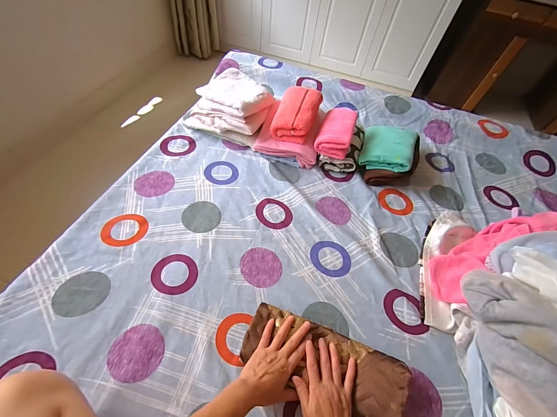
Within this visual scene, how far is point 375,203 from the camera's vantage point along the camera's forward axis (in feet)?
2.371

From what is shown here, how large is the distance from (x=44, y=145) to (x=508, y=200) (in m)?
1.896

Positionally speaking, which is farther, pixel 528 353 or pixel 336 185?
pixel 336 185

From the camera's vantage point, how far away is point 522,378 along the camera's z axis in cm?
42.4

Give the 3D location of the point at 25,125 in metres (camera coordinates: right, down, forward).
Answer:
(-1.142, -0.372, 1.191)

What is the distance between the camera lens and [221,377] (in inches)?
18.24

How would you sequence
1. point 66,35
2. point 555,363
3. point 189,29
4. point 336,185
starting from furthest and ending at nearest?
point 189,29 > point 66,35 > point 336,185 > point 555,363

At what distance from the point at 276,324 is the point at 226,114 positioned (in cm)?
55.2

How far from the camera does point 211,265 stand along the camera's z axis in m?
0.581

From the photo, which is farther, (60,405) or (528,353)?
(528,353)

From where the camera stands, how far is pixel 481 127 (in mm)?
908

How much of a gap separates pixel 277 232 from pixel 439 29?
1.473 meters

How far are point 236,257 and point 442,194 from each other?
1.996 feet

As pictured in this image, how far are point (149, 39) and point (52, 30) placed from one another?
50.5cm

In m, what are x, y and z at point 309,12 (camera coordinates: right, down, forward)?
(0.179, -1.116, 1.533)

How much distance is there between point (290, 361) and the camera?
1.513 ft

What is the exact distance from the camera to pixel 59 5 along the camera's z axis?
1213 millimetres

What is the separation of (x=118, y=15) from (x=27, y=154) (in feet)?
2.844

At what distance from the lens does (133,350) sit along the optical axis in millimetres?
472

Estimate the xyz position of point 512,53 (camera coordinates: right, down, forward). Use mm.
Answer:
(1161, -770, 1350)

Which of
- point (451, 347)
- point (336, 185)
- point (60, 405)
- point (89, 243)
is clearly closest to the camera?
point (60, 405)

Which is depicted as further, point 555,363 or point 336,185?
point 336,185

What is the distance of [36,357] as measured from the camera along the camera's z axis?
451 mm
